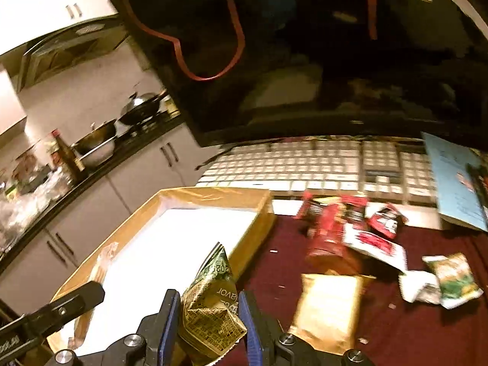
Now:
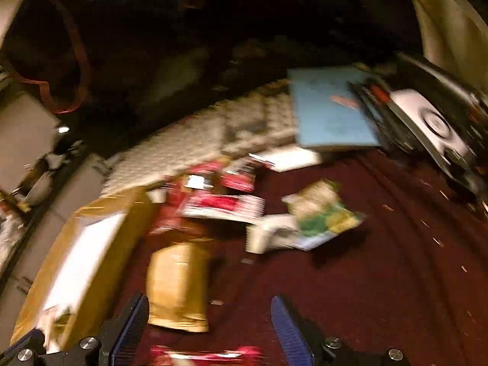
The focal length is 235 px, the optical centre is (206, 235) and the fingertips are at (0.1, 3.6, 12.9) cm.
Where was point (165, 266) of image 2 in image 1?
[325, 294]
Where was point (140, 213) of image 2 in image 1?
[266, 220]
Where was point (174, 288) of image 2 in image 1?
[340, 320]
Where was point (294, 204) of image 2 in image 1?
[438, 265]
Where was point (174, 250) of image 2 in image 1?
[341, 280]
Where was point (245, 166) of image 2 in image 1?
[388, 213]
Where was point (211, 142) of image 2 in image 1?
[350, 175]
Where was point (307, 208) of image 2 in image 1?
[448, 272]
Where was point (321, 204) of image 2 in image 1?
[458, 272]
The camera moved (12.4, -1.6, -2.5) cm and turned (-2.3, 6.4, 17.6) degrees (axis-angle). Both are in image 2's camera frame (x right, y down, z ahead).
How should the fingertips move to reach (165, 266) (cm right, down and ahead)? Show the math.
Match in image 1: (325, 294)
Lens distortion: too large to triangulate
Estimated depth ≈ 20.1 cm
Right of the camera = (x - centre x) · depth / focal length = (165 - 206) · 20.1 / 235 = -3.5 cm
Down from the camera = (y - centre y) · depth / focal length = (266 - 235) · 20.1 / 235 = 2.7 cm
Offset = (right, down, depth) - fingertips = (-3.5, 2.7, 20.1) - (0.1, 3.6, 12.9) = (-3.6, -0.9, 7.2) cm
Between the fingers? no
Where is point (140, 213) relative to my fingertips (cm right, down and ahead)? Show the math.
Match in image 1: (266, 220)
Lens distortion: small
Without the rotation = (266, 220) rotated by (2.3, -6.4, -17.6) degrees = (231, 198)
Disparity in x = 231 - 140 = 91 px
Pixels from centre = 231 - 206 = 25 px
Depth = (focal length · move right - pixels from centre · move ahead) / disparity = (235 · 12.4 - 25 · (-2.5)) / 91 = (2914 - (-62.5)) / 91 = 2976.5 / 91 = 32.7 cm
Right of the camera ≈ -9.5 cm
Down from the camera ≈ -3.1 cm
Offset = (right, down, depth) - fingertips = (-9.5, -3.1, 32.7) - (0.1, 3.6, 12.9) = (-9.6, -6.7, 19.8) cm
Between the fingers? no
